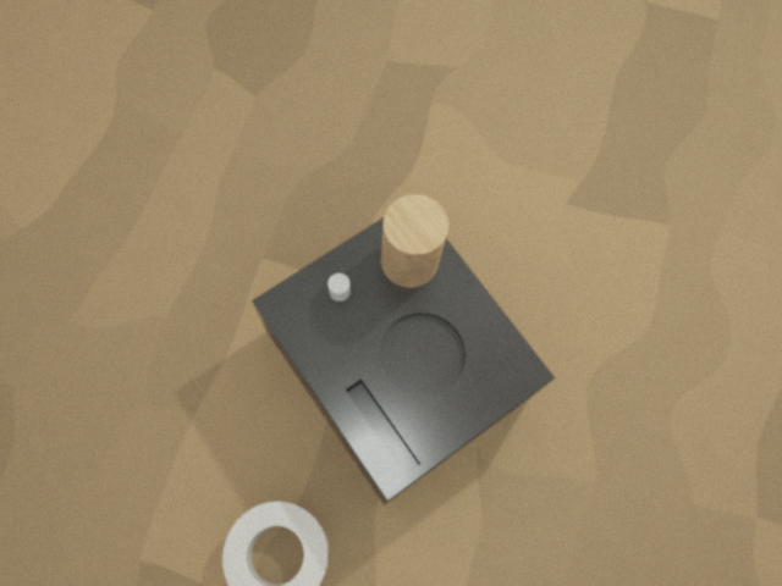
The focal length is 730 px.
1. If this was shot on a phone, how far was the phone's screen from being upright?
72°
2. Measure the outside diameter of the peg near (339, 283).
1.1 cm
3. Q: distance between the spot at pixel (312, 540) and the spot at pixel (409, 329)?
13.1 cm
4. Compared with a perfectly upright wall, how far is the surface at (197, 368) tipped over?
90°
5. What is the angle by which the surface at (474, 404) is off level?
0°
